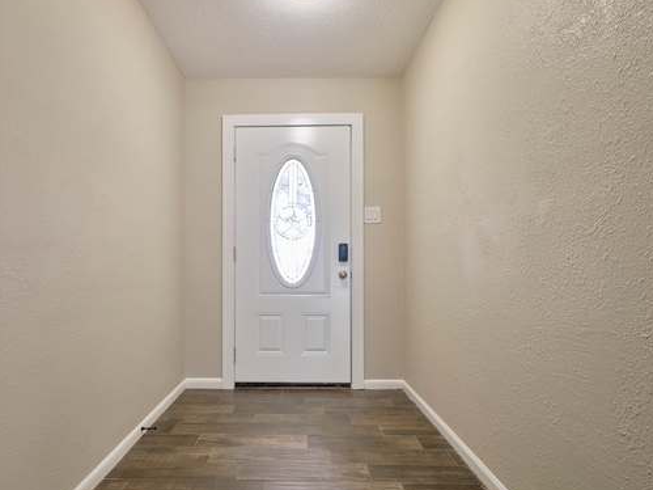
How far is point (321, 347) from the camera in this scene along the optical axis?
3145 mm

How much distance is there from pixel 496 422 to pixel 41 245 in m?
1.82

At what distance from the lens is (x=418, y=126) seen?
281 centimetres

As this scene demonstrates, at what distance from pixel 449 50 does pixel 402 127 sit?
3.16ft

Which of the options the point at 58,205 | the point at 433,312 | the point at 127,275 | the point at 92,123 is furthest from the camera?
the point at 433,312

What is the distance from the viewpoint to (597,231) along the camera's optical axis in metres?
1.15

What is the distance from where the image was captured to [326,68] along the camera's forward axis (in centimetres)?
304

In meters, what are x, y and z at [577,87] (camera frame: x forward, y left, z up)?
(1.23, -0.69, 0.44)

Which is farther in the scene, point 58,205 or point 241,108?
point 241,108

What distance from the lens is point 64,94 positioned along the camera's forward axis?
1.47 meters

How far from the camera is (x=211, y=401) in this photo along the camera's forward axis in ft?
8.99

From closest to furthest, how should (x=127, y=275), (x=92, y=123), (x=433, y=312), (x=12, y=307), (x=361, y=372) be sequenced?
(x=12, y=307) < (x=92, y=123) < (x=127, y=275) < (x=433, y=312) < (x=361, y=372)

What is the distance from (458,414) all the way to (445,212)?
40.7 inches

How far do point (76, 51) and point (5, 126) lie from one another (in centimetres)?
57

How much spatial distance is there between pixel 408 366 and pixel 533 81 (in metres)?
2.09

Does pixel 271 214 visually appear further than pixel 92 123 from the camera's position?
Yes

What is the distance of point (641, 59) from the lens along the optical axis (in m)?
1.02

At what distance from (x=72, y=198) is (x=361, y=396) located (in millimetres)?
2249

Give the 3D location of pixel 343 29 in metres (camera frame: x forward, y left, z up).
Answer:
(2.56, -0.09, 1.29)

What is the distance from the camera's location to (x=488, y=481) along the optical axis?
173 cm

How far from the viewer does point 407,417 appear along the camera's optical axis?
2549mm

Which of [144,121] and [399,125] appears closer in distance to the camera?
[144,121]

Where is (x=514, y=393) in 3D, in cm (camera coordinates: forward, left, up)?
(156, -68, -54)
